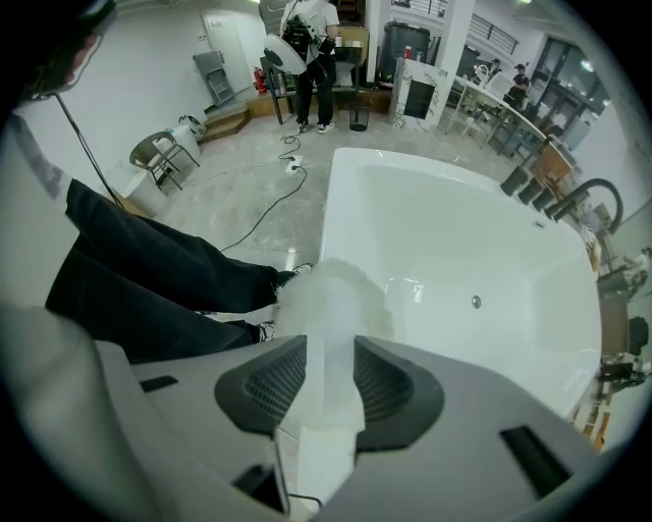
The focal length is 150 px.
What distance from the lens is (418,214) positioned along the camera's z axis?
0.370 m

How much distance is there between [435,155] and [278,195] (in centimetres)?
153.8

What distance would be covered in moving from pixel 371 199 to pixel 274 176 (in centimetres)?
106.9

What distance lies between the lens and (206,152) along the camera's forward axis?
145.2 centimetres

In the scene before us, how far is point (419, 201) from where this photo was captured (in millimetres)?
338

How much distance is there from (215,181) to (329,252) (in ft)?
5.332

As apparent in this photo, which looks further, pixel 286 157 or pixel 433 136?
pixel 433 136

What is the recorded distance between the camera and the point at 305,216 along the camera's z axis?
92.3 centimetres

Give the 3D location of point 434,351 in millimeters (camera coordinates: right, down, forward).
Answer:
(443, 378, 529)

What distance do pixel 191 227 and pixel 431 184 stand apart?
1531mm

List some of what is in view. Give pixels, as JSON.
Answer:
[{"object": "tub", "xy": [458, 255]}]

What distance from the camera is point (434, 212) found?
14.10 inches

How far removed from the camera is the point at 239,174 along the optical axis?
114.9cm

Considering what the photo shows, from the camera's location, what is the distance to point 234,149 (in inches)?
53.56

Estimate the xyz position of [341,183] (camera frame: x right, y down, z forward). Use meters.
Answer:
(0.020, -0.146, 0.262)

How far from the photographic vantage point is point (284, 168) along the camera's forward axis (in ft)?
3.667

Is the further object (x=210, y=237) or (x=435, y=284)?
(x=210, y=237)

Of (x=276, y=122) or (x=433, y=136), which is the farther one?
(x=276, y=122)
